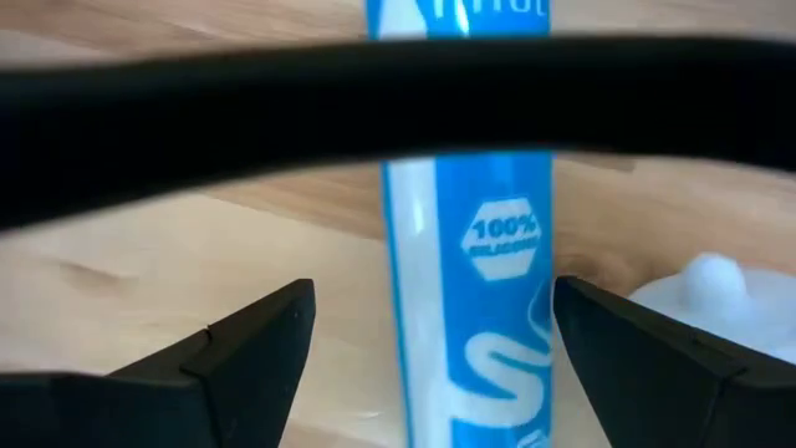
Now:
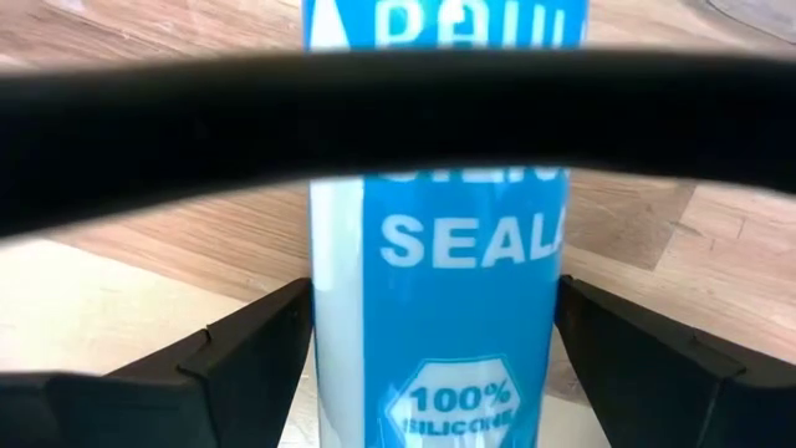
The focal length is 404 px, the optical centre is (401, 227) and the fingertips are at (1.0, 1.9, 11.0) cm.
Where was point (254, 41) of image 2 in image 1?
[316, 33]
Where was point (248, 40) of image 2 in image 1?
[310, 33]
